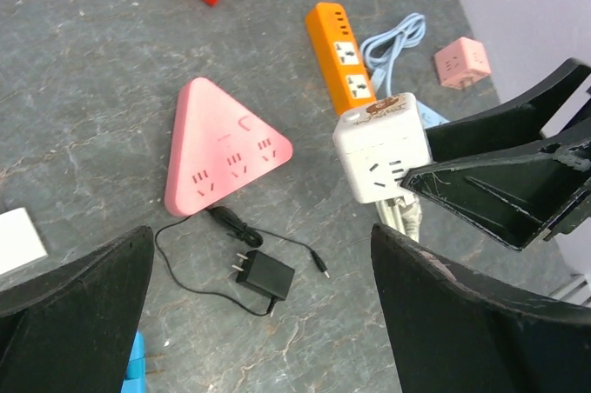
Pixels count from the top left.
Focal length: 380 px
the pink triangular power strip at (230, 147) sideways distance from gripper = 0.032m left
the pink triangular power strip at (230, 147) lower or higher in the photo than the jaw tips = higher
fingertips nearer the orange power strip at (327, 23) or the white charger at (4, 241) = the white charger
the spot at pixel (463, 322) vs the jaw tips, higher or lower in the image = lower
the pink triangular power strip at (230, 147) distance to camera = 0.378m
